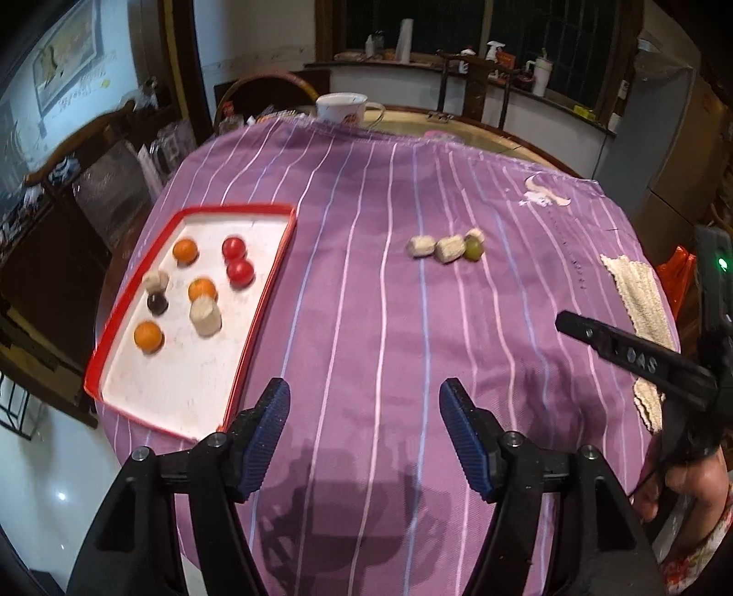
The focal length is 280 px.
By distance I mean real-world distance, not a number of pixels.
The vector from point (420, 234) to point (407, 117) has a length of 64.7 cm.
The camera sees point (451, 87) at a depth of 112.3 cm.
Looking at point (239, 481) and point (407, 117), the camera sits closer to point (239, 481).
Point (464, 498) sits 18.3 cm from the camera.
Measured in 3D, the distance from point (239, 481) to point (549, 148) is 196.4 cm.
